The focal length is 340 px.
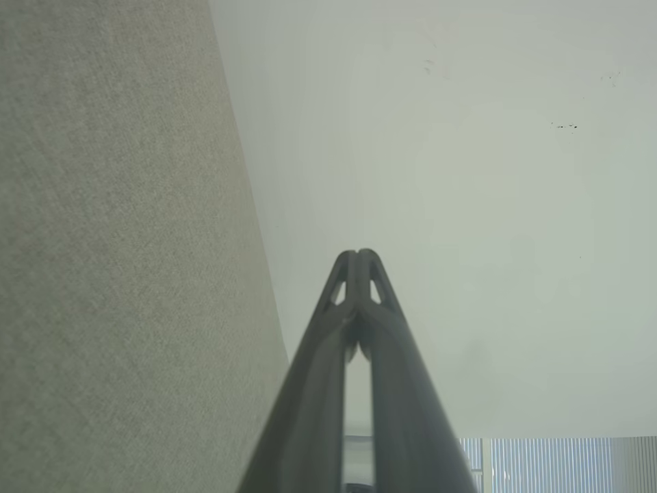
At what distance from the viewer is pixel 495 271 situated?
2.432ft

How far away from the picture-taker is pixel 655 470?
41.28 inches

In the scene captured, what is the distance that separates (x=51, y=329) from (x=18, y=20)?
0.129 metres

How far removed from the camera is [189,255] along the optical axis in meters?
0.265

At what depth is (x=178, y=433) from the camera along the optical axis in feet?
0.832

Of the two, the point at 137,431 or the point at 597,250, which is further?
the point at 597,250

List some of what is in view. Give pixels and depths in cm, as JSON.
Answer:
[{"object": "pale wall", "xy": [514, 206], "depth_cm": 63.8}]

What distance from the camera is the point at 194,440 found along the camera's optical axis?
0.273m

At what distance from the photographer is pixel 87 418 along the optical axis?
0.587 ft

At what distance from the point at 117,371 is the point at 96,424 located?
27mm

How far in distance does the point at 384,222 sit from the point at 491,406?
2.750ft

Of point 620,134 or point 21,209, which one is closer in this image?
point 21,209

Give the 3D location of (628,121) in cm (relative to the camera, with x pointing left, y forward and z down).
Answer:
(-53.4, 51.7, -22.4)

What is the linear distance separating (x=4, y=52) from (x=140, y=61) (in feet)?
0.284

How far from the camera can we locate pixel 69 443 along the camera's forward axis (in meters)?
0.169

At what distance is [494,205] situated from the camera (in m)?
0.642

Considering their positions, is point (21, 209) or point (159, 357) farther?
point (159, 357)

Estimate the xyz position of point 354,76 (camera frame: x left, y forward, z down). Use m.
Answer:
(-0.040, 0.528, -0.274)
